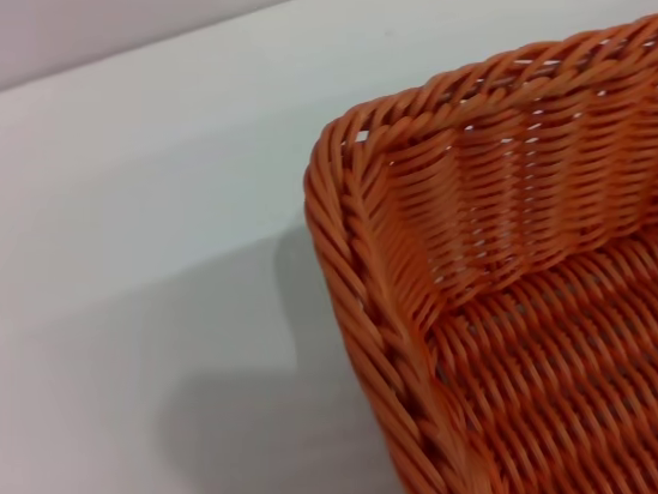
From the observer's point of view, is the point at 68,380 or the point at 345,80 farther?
the point at 345,80

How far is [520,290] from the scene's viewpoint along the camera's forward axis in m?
0.307

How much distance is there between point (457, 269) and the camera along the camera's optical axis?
0.296 meters

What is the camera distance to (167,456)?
279mm

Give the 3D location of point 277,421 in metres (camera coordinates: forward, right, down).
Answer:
(0.285, -0.020, 0.068)

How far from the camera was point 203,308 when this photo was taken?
310mm

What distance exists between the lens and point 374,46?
1.252ft

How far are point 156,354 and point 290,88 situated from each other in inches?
5.96

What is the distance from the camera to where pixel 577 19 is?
38.4 cm

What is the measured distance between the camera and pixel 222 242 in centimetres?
32.6

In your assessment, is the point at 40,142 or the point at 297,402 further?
the point at 40,142

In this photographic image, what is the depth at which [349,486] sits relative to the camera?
0.272m

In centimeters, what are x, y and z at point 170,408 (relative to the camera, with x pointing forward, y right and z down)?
(28.9, -6.3, 6.4)

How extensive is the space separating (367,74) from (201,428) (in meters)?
0.193

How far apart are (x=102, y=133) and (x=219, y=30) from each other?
86 mm

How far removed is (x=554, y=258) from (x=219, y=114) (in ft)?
0.568
